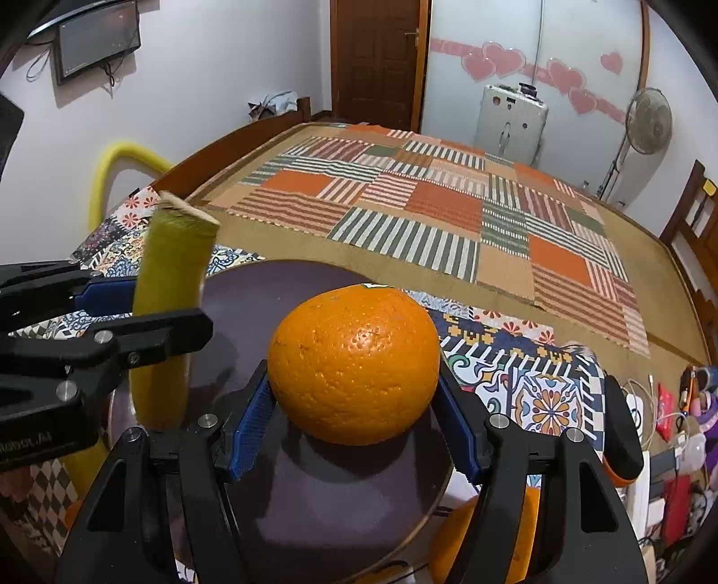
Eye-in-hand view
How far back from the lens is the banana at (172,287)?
9.3 centimeters.

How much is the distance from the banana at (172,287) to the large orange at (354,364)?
7.6 centimeters.

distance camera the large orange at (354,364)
8.1 centimeters.

